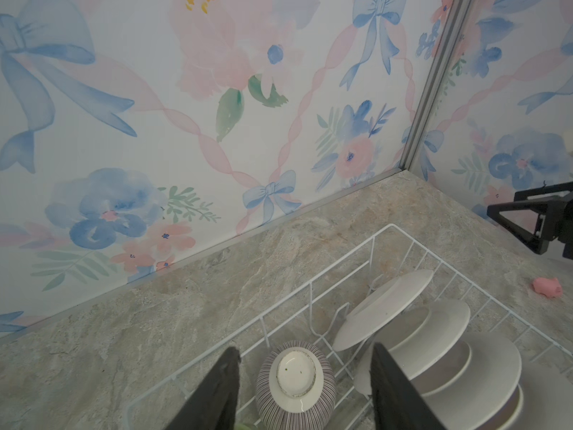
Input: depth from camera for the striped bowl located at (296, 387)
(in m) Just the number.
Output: 0.285
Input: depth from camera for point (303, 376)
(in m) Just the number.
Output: 0.293
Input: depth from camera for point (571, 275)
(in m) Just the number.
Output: 0.482
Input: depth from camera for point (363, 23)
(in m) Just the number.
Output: 0.475
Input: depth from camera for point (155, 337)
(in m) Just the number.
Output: 0.413
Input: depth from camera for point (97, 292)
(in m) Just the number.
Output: 0.482
